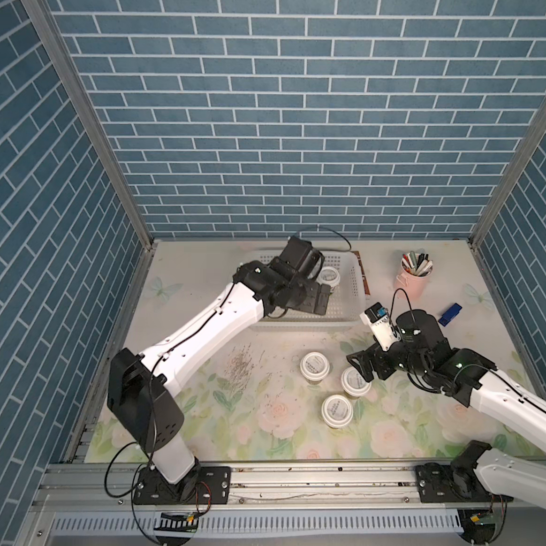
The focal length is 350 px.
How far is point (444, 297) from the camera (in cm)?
108.9
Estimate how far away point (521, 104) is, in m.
0.90
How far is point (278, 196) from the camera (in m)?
1.13
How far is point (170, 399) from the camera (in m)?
0.43
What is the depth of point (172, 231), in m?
1.25
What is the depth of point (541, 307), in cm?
94.8
